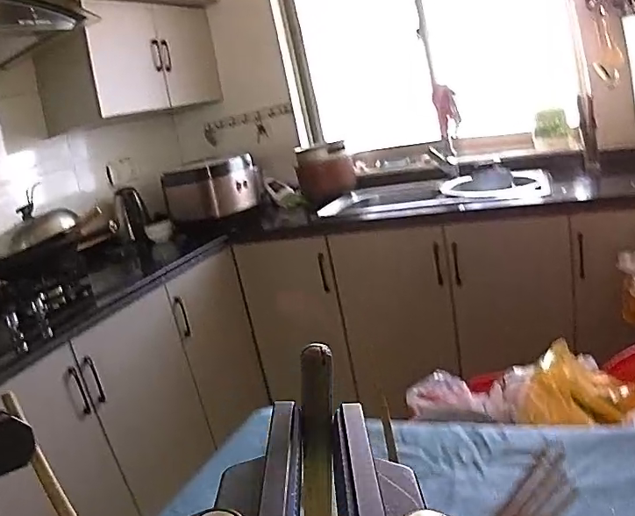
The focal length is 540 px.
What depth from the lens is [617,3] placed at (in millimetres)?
1394

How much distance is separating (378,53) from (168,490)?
70.17 inches

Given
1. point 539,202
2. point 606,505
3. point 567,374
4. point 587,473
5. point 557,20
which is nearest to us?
point 606,505

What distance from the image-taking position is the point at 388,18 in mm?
2013

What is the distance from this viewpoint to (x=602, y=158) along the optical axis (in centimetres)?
169.5

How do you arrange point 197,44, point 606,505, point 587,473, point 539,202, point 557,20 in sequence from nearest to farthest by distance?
point 606,505 < point 587,473 < point 539,202 < point 557,20 < point 197,44

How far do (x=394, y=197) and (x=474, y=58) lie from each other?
67.0cm

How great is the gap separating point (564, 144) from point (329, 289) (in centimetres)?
102.7

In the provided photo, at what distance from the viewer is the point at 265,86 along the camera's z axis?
2182 mm

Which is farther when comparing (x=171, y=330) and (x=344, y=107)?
(x=344, y=107)

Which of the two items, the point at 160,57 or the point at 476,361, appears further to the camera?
the point at 160,57

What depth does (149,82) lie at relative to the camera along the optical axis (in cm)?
183.3

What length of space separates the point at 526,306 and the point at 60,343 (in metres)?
1.257

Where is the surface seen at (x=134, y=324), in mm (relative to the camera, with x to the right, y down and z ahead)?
(-490, 175, 1379)

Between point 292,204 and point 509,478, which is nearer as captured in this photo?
point 509,478

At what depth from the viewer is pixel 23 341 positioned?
1.110 m

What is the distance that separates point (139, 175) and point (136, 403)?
44.72 inches

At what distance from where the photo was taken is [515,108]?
191.9 cm

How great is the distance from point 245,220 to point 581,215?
45.32 inches

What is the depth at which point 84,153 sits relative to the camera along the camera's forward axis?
191.6 centimetres

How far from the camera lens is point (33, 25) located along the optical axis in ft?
3.866

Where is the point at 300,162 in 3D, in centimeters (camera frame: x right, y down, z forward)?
(-6.4, -35.9, 201.2)

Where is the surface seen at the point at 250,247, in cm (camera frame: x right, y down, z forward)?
(-22.4, -3.7, 179.7)
